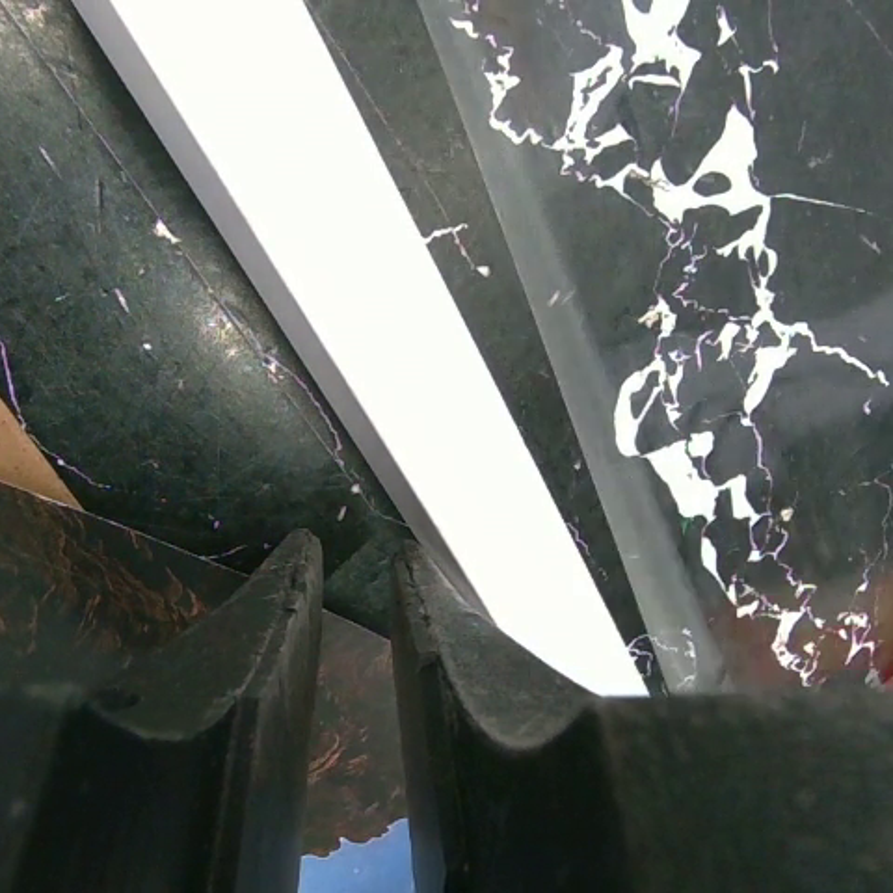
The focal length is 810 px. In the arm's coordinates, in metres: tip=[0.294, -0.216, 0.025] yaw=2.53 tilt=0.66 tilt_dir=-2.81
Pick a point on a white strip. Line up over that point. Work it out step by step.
White strip: pixel (255, 119)
Going straight down, the gripper lands at: (331, 529)
Error right in the picture ≈ -0.013 m
Error up in the picture ≈ 0.074 m
Picture right, in the arm's axes = (cos(yaw), sin(yaw)) = (cos(2.53), sin(2.53)) = (-0.819, 0.574)
Picture up, in the arm's axes = (-sin(yaw), cos(yaw)) = (-0.574, -0.819)
Move = error right * picture right + error up * picture up = -0.013 * (-0.819, 0.574) + 0.074 * (-0.574, -0.819) = (-0.032, -0.068) m
Target = tip + move = (0.294, -0.216) + (-0.032, -0.068) = (0.262, -0.284) m
Distance to move = sqrt((-0.032)^2 + (-0.068)^2) = 0.075 m
Lined up before the move (within 0.02 m)? 0.075 >= 0.02, so no
